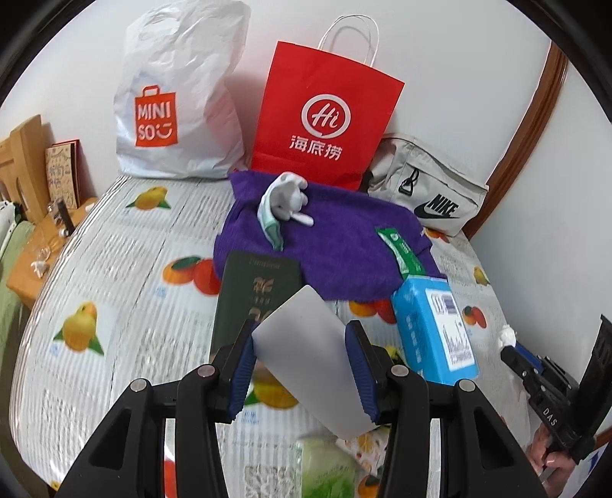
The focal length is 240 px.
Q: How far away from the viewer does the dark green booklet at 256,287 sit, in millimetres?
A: 213 millimetres.
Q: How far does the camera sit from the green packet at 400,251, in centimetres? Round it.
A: 39 centimetres.
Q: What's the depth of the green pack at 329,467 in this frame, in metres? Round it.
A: 0.15 metres.
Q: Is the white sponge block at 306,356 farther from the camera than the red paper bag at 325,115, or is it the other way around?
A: The red paper bag.
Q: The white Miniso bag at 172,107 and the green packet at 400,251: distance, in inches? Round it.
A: 17 inches.
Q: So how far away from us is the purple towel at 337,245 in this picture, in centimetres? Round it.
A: 37 centimetres.
